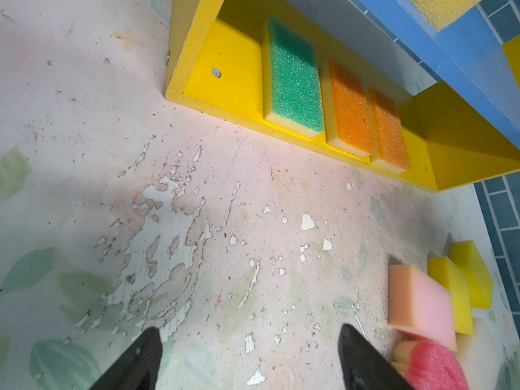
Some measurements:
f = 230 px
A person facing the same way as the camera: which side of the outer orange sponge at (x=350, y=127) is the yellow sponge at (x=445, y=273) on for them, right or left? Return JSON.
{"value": "right"}
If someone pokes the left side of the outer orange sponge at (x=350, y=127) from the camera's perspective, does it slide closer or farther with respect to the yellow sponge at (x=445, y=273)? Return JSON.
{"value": "closer"}
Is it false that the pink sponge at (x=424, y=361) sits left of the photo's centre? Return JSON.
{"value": "yes"}
